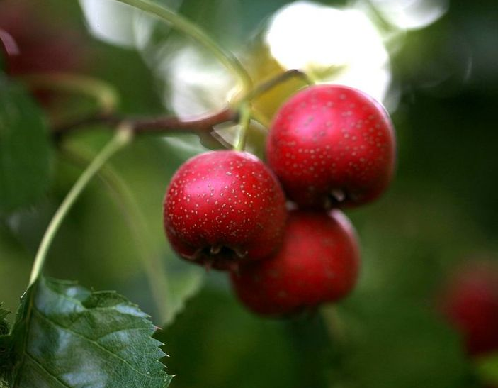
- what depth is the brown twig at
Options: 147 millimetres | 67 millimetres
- 147 millimetres
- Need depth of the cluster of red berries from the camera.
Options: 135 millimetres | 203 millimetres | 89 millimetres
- 135 millimetres
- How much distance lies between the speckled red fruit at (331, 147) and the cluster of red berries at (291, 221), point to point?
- 13 millimetres.
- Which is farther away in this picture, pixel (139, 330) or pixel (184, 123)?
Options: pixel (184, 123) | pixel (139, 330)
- pixel (184, 123)
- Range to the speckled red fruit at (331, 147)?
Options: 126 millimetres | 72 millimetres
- 126 millimetres
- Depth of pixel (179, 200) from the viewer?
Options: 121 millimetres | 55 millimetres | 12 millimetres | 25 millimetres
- 121 millimetres
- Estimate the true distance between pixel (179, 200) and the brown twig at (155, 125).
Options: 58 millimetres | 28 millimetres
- 28 millimetres
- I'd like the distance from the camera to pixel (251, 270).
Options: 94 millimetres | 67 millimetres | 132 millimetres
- 132 millimetres
